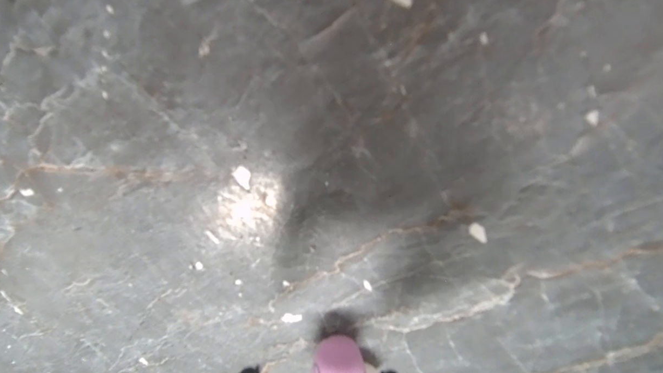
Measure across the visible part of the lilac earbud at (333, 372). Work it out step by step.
Real size ~ 1.5 cm
Endpoints: (312, 372), (365, 372)
Apparent size = 365 - 312 = 53 px
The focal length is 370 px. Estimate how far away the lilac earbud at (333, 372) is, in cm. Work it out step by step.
Distance = focal length * real size / apparent size = 370 * 1.5 / 53 = 10.5 cm
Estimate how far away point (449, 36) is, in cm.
6.9
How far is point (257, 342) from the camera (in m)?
0.12
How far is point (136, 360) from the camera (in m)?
0.13
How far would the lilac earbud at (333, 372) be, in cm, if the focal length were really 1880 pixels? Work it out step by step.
Distance = focal length * real size / apparent size = 1880 * 1.5 / 53 = 53.2 cm
